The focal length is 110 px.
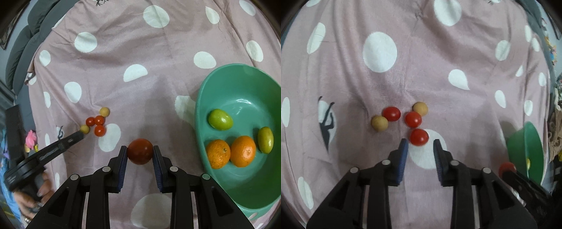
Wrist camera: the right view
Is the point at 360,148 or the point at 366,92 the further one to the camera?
the point at 366,92

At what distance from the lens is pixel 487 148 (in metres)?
0.196

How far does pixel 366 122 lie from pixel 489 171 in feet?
0.546

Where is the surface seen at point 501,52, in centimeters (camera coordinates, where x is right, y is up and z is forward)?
(22.7, 17.8, 20.7)

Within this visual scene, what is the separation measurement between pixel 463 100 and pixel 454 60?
98 millimetres

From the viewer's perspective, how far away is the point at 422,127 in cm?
19.3

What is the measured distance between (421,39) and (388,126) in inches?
7.11

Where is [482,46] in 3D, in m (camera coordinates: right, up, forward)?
(0.149, 0.168, 0.194)

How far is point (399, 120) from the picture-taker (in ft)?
0.617

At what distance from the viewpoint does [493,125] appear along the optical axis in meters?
0.204

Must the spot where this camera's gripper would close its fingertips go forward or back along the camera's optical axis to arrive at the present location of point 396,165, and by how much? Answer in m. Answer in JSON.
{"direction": "back", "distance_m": 0.053}

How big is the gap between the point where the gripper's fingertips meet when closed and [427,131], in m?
0.063

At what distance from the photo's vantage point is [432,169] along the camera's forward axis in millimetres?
161

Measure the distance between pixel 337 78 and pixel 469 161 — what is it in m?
0.272

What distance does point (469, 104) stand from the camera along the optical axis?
223 mm

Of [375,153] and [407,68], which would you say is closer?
[375,153]

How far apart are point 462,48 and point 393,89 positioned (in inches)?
6.98

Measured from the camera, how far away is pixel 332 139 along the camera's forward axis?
0.101 meters

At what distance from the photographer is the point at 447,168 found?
7.2 centimetres

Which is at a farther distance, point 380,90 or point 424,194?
point 380,90

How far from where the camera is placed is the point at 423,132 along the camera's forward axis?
0.546 ft

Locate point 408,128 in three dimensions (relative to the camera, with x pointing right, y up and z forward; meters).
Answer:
(-0.023, -0.024, 0.186)

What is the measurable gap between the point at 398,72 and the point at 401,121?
0.282 feet

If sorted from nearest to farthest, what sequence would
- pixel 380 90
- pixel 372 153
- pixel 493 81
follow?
pixel 372 153
pixel 380 90
pixel 493 81

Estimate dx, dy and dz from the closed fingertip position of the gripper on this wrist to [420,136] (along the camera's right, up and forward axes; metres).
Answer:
(-0.001, 0.003, 0.032)

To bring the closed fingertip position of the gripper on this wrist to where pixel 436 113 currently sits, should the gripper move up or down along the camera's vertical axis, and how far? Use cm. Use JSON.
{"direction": "up", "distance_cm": 3.7}

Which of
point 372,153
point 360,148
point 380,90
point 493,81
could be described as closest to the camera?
point 360,148
